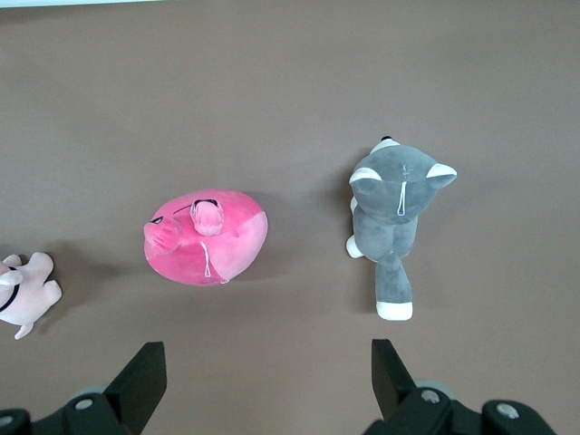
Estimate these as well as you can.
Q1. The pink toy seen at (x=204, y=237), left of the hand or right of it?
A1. left

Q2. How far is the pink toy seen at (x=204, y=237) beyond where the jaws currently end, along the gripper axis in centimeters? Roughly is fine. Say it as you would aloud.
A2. thirty centimetres

